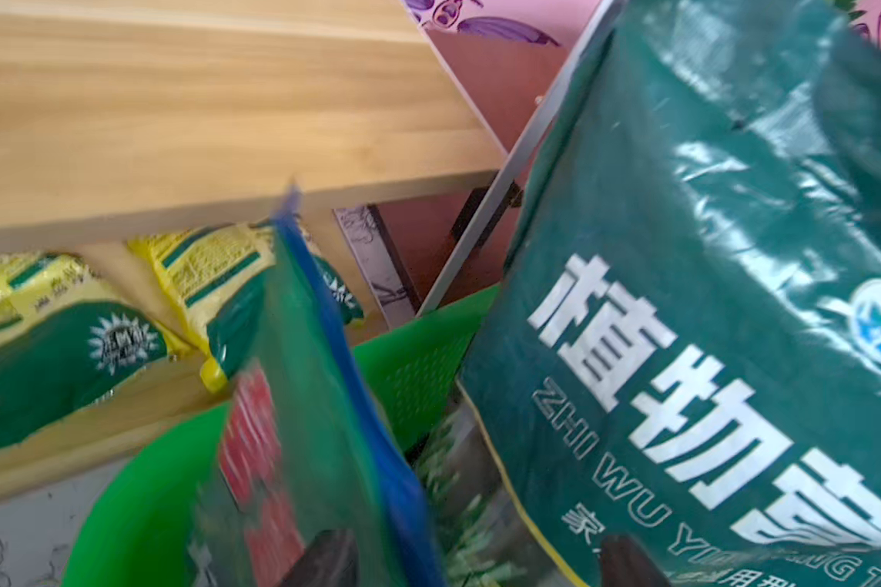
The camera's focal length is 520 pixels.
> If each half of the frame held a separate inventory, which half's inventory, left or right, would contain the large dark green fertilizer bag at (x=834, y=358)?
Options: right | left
right
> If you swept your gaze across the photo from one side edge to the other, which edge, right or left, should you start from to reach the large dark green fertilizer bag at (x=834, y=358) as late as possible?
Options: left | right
left
